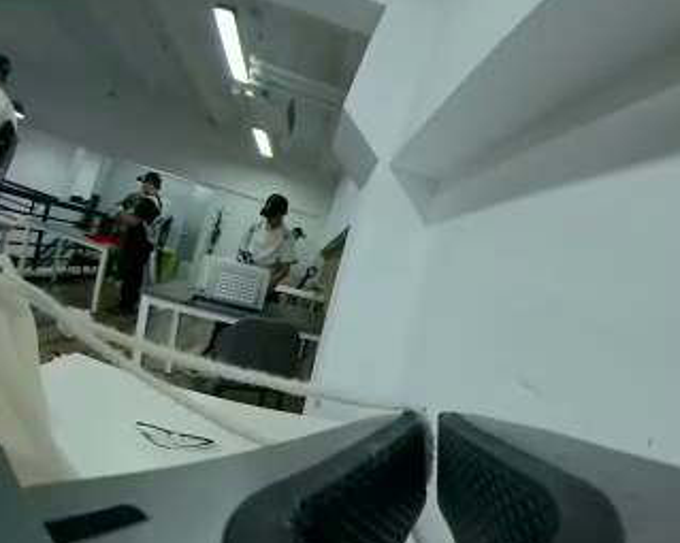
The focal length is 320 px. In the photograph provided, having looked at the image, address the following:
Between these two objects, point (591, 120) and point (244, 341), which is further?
point (244, 341)

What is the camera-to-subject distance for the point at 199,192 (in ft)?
20.288

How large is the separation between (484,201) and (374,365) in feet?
1.911

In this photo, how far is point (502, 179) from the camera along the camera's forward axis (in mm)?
572

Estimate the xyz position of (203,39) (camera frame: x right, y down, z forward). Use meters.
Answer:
(-2.036, -3.074, 3.838)

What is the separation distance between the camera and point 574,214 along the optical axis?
353mm

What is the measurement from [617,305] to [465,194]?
0.532 meters

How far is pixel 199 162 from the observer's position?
6.111 m

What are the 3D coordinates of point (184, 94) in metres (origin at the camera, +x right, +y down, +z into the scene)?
(-3.168, -3.309, 5.756)

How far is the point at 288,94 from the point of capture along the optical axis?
3.456 meters

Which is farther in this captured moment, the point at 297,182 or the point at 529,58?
the point at 297,182

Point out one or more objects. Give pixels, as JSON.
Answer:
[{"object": "cord", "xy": [143, 348]}]

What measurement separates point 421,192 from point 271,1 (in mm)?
1165

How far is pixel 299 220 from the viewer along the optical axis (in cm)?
627.2

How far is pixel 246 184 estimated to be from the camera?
616.7 cm

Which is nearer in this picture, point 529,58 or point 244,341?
point 529,58

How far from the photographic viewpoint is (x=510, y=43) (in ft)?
1.092

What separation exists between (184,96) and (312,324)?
19.429 ft
